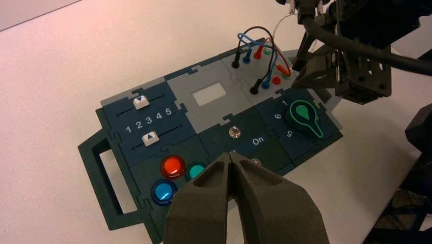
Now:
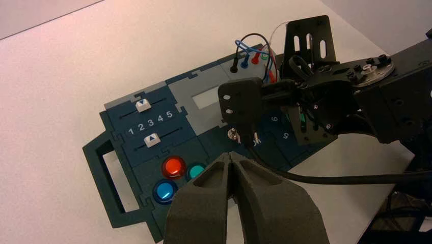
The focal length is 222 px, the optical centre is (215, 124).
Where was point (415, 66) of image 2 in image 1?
moved
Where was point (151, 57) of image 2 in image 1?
[150, 52]
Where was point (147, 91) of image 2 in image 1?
[146, 87]
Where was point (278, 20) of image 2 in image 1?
[281, 12]
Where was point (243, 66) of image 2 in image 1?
[245, 61]
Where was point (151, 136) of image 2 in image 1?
[149, 135]
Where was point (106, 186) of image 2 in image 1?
[102, 187]
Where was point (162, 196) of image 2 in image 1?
[161, 197]
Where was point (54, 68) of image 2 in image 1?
[49, 63]
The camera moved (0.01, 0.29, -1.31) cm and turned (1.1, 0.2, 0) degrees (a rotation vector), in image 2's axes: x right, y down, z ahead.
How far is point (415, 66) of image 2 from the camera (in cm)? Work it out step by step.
Match in image 1: it moved, so can't triangulate
Depth ≈ 14.4 cm
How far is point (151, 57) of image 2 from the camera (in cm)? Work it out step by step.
Match in image 1: (150, 52)
Lens distortion: small
Without the rotation = (150, 52) rotated by (-1.1, -0.2, 0) degrees = (150, 57)
Parallax in x = 150 − 151 = -1 px, too small to triangulate
Depth ≈ 47.7 cm
